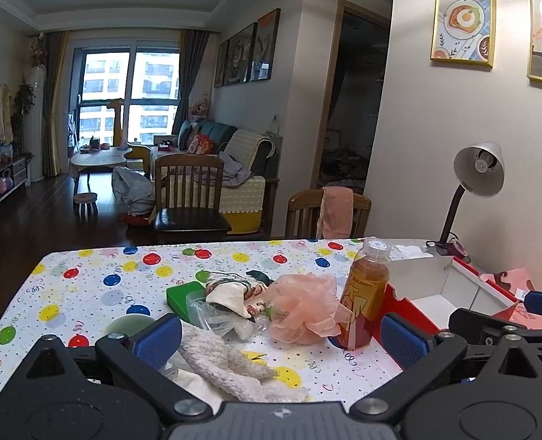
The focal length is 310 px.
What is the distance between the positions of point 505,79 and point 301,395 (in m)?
1.108

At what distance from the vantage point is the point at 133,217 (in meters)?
2.521

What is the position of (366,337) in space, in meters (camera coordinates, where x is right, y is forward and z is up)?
(0.160, 0.476, -0.197)

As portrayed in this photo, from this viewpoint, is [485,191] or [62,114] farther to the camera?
[62,114]

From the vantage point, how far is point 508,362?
0.066m

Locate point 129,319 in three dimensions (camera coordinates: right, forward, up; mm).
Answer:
(-199, 383, -135)

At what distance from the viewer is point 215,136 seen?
10.970 ft

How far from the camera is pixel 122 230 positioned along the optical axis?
8.350 feet

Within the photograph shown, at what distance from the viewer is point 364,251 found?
451 mm

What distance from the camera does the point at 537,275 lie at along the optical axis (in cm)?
68.9

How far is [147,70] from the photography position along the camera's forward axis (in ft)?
13.779

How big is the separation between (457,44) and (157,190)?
1.807 metres

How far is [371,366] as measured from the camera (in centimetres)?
43.9

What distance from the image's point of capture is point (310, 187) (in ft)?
8.388

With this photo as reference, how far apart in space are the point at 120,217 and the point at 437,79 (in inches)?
106.73

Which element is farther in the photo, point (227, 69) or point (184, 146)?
point (184, 146)

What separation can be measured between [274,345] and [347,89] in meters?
4.355

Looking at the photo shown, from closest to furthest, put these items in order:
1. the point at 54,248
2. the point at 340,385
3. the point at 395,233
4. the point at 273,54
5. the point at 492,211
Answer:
the point at 340,385
the point at 492,211
the point at 395,233
the point at 54,248
the point at 273,54

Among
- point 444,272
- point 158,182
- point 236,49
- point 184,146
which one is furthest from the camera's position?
point 184,146

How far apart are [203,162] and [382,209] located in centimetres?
115.9

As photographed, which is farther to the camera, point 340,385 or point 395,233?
point 395,233

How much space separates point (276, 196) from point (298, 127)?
569 millimetres

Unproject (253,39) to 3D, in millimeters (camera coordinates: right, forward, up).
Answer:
(-193, 2798, 1857)
